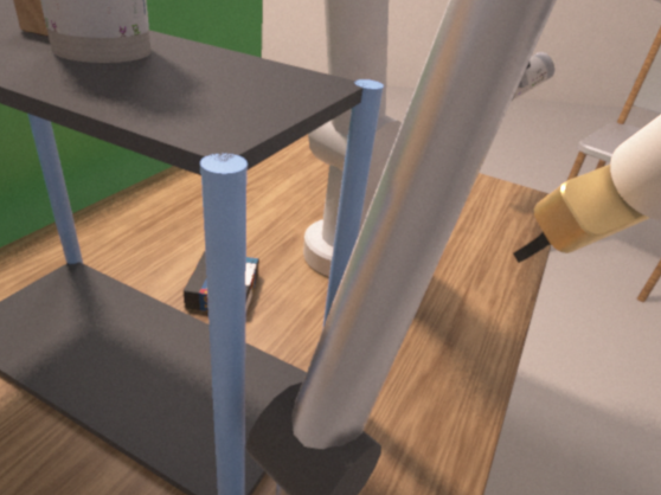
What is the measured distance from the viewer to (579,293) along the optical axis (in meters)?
1.746

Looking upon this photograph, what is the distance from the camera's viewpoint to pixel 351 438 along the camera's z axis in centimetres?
25.3

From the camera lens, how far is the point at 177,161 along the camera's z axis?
8.66 inches

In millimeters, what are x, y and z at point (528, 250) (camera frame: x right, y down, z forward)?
(190, 3, 464)

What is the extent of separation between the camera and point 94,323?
53.2cm

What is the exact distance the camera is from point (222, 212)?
210 millimetres

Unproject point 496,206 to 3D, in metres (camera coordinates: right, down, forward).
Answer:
(0.304, -0.075, 0.885)

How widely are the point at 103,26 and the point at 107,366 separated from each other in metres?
0.332

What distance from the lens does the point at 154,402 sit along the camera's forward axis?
459mm

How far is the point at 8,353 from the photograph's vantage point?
1.598 ft

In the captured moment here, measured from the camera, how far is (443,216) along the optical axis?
0.210 meters

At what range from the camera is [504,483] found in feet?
3.645

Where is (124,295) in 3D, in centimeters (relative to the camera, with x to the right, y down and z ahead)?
(-24.6, 5.7, 57.5)

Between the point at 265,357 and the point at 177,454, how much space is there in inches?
5.30
